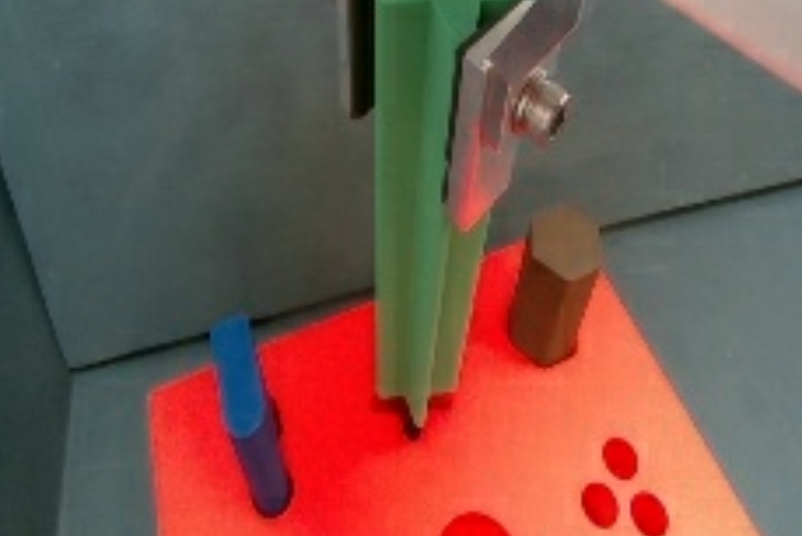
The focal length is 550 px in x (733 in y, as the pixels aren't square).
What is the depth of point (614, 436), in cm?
24.4
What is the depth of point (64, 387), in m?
0.308
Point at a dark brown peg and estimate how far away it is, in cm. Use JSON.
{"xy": [562, 257], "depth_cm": 22.9}
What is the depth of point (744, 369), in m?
0.317
